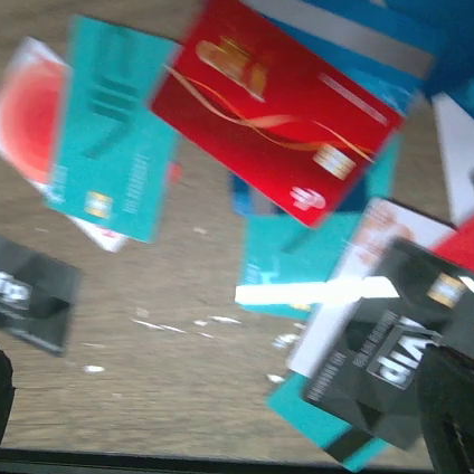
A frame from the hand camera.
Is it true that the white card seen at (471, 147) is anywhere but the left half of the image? Yes
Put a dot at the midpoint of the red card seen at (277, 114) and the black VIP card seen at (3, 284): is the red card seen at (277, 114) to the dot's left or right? Right
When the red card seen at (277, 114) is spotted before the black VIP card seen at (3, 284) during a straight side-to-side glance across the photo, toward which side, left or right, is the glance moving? Left
